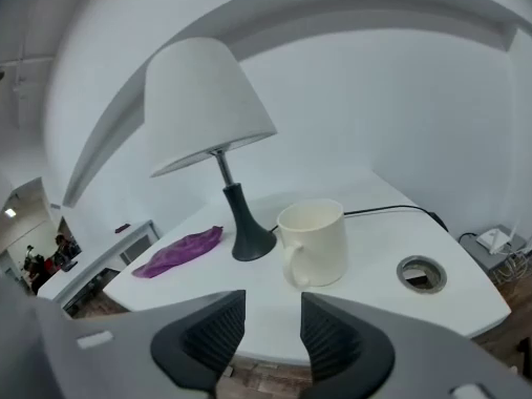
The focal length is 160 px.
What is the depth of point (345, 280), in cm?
18.7
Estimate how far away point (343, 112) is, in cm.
46.9
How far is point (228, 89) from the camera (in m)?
0.16
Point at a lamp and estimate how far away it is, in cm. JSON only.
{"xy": [209, 108], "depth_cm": 15.3}
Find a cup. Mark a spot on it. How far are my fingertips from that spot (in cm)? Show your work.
Where the fingertips would meet: pixel (264, 289), depth: about 10.7 cm
Cup: pixel (313, 243), depth: about 16.4 cm
Forward = object depth - fingertip depth = 16.4 - 10.7 = 5.7 cm
Right of the fingertips: about 4.9 cm
Down from the fingertips: about -2.3 cm
Total distance = sqrt(forward^2 + right^2 + down^2) = sqrt(5.7^2 + 4.9^2 + (-2.3)^2) = 7.9 cm
